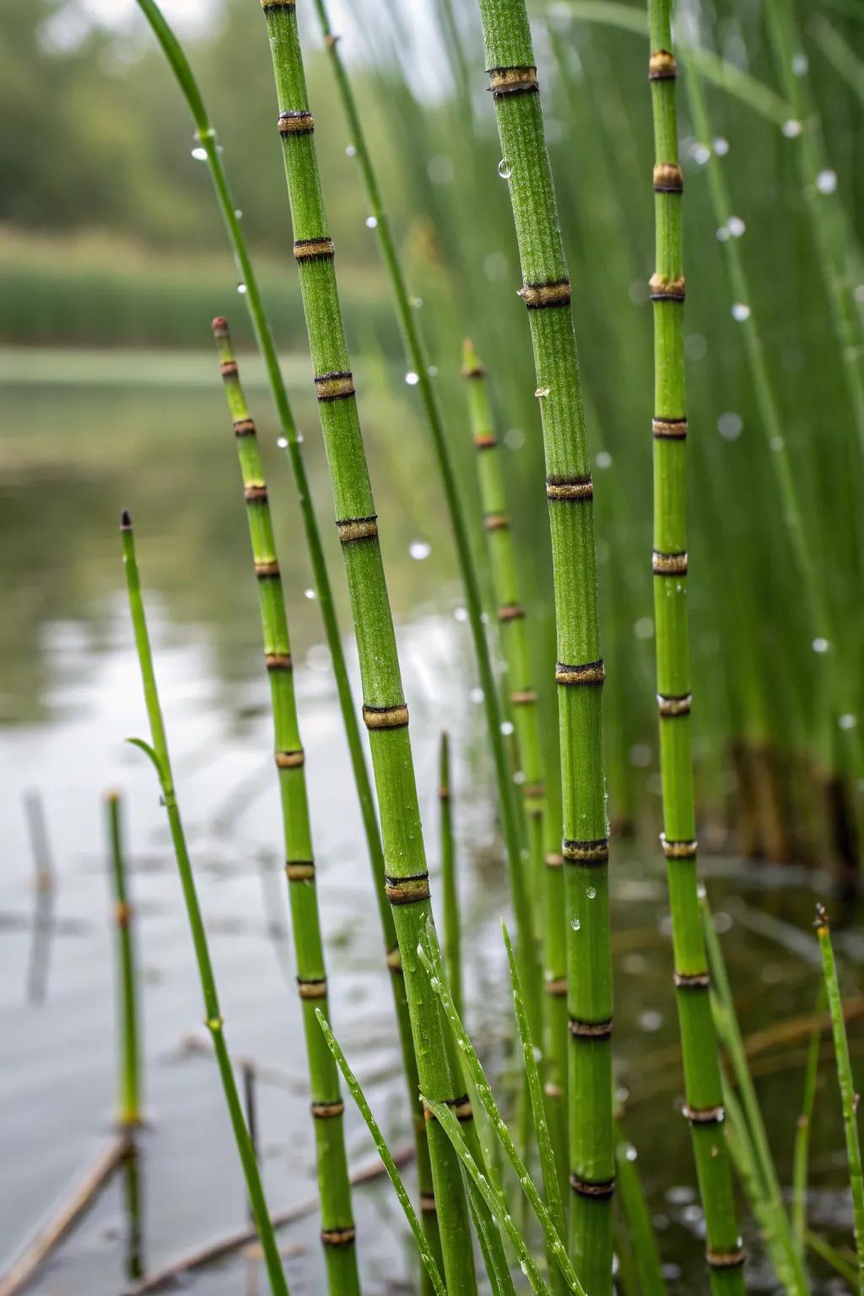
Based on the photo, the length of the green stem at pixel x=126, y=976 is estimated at 6 in.
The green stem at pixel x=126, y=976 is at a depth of 34 in.
